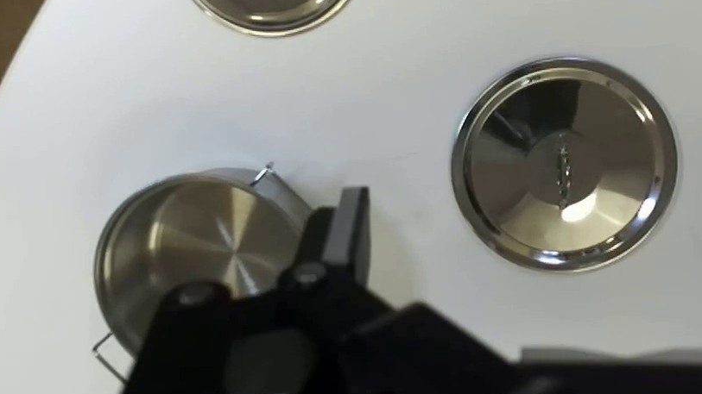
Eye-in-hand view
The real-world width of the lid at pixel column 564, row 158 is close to 10.0 centimeters.
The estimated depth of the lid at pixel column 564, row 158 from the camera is 29.0 centimeters.
